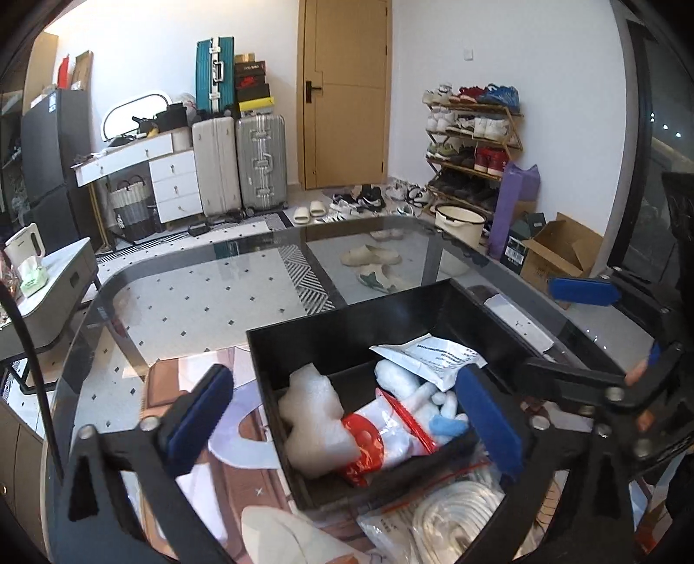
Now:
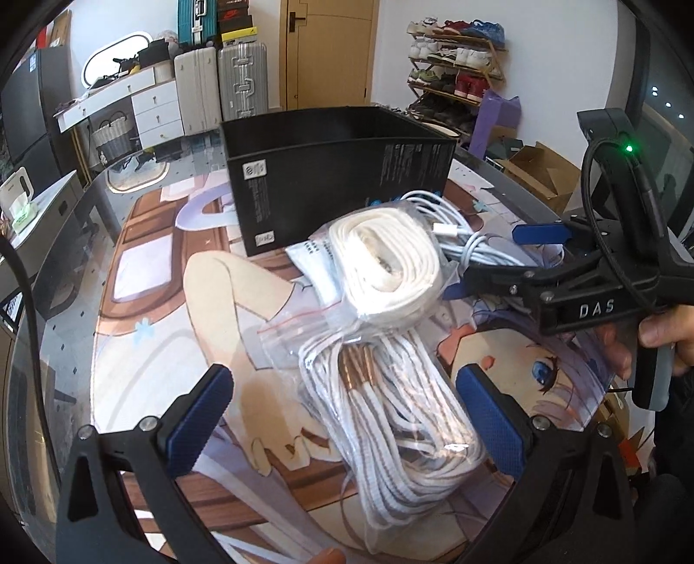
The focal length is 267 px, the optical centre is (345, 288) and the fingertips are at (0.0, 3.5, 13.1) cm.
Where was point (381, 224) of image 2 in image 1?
[463, 513]
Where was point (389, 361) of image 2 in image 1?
out of view
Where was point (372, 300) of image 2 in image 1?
out of view
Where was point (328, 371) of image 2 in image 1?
out of view
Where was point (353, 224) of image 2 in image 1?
[438, 517]
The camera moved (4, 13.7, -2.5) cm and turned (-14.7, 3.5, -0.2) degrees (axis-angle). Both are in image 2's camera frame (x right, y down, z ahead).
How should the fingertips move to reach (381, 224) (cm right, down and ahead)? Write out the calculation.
In image 1: (463, 513)
Lens distortion: too large to triangulate
Depth by eye ≈ 14.8 cm
Right of the camera ≈ 2.0 cm
Down from the camera ≈ -3.7 cm
Offset = (right, down, depth) - fingertips = (2.0, -3.7, 14.8) - (0.0, 3.5, 13.1) = (2.0, -7.2, 1.7) cm
Between the fingers? no
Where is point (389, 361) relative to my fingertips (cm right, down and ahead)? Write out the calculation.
In image 1: out of view, so can't triangulate
Depth by eye ≈ 11.5 cm
Right of the camera = (x - centre x) × depth / focal length = (389 - 345) × 11.5 / 267 = 1.9 cm
Down from the camera = (y - centre y) × depth / focal length = (361 - 288) × 11.5 / 267 = 3.1 cm
Offset = (right, down, depth) - fingertips = (1.9, 3.1, 11.5) - (0.0, 3.5, 13.1) = (1.9, -0.4, -1.6) cm
Between the fingers? yes
